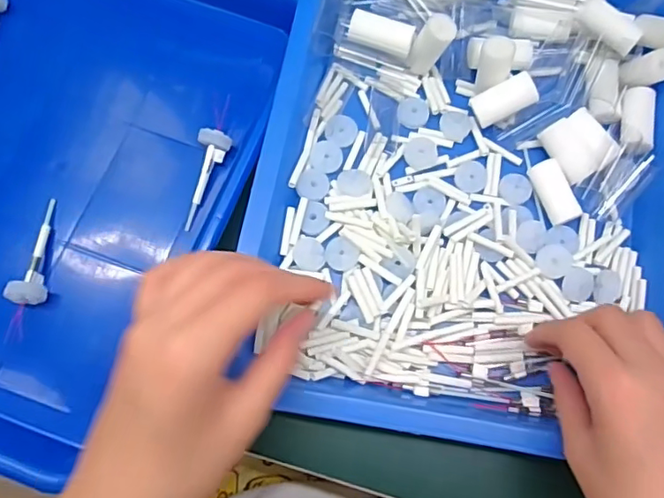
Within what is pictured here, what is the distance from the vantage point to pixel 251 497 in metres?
0.489

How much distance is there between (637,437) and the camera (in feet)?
0.721

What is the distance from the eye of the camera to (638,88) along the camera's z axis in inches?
13.30

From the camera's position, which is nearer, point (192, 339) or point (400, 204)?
point (192, 339)

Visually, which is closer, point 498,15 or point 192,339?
point 192,339

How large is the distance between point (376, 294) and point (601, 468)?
5.84 inches

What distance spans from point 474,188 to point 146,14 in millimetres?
311

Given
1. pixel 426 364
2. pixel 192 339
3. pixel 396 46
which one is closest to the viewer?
pixel 192 339

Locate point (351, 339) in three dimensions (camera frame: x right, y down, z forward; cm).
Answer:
(1.3, 5.3, 32.3)

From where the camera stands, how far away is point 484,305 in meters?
0.323

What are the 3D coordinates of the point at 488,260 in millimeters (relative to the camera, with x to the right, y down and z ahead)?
(100, 7, 337)

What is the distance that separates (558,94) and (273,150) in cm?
19.3

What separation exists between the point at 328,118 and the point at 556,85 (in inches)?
6.11

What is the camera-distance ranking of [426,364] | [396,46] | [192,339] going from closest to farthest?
[192,339], [426,364], [396,46]

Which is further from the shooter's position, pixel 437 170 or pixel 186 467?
pixel 437 170

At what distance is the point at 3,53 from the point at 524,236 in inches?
15.01

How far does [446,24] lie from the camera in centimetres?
33.5

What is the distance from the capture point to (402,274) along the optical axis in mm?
332

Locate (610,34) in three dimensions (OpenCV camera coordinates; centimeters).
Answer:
(17.8, -13.6, 32.9)

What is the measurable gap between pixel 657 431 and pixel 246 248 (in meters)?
0.225

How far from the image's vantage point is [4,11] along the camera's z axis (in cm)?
40.6

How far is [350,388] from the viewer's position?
0.317 metres

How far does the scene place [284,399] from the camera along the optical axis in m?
0.304
